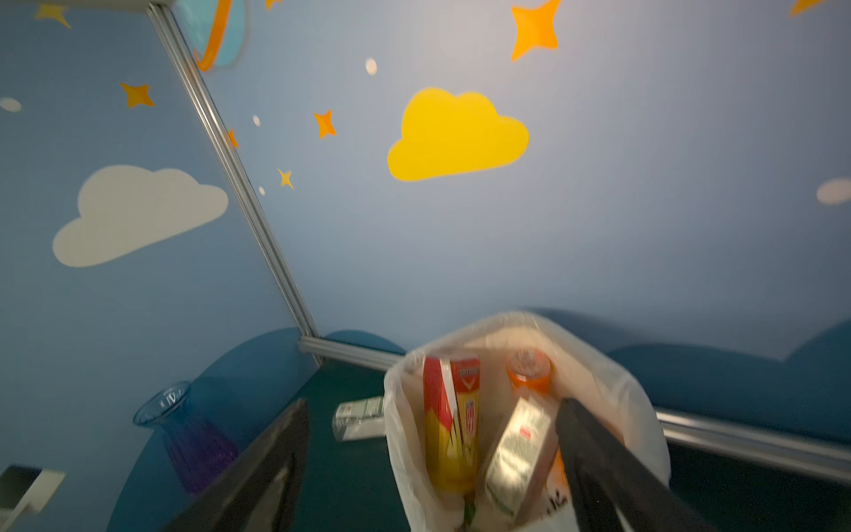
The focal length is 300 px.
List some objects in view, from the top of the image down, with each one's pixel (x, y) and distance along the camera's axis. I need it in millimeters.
1. red yellow chip can: [451, 379]; 366 mm
2. white trash bin: [609, 391]; 308 mm
3. purple glass vase: [198, 452]; 656 mm

